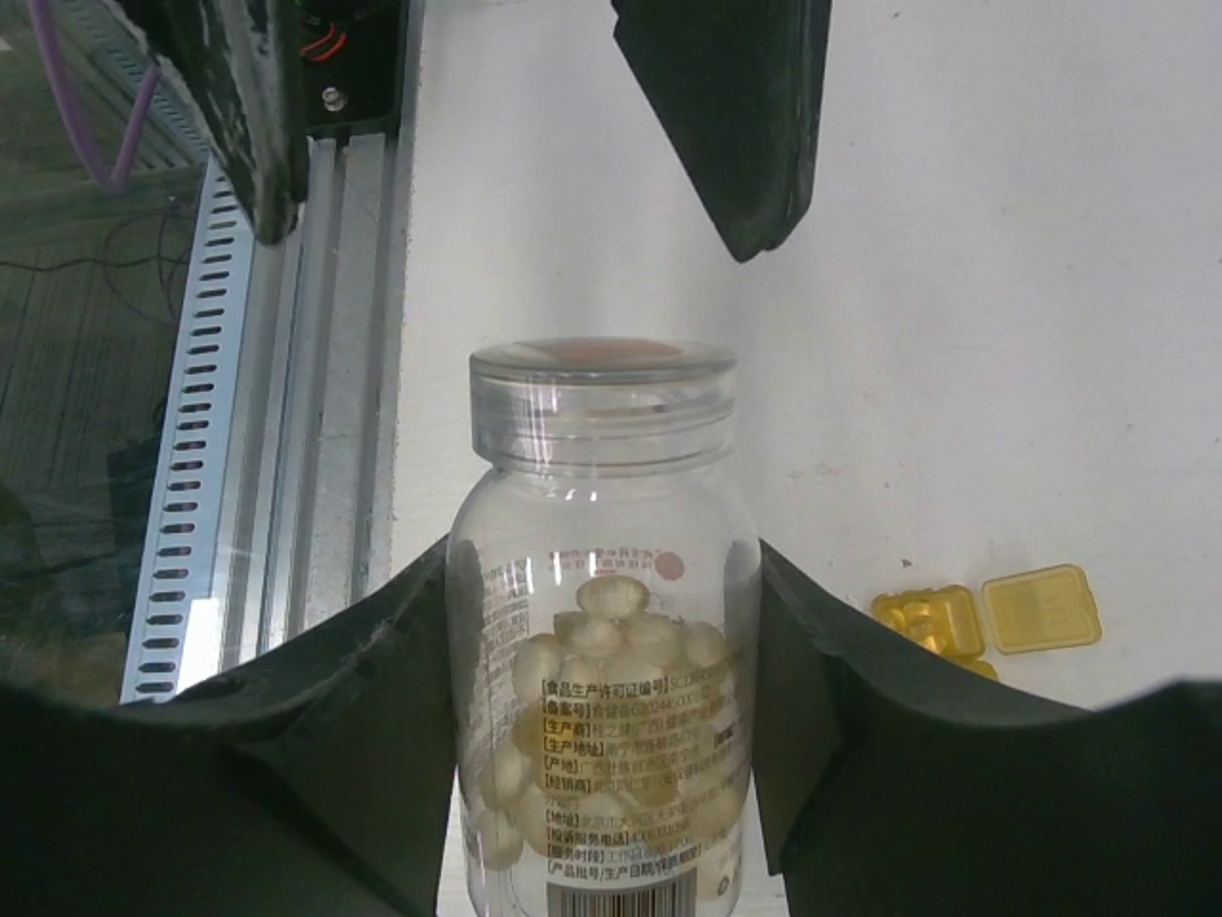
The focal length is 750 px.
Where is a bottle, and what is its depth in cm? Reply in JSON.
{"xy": [604, 558], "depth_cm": 9.7}
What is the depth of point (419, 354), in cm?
37.6
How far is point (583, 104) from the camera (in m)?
0.41
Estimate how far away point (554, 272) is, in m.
0.38
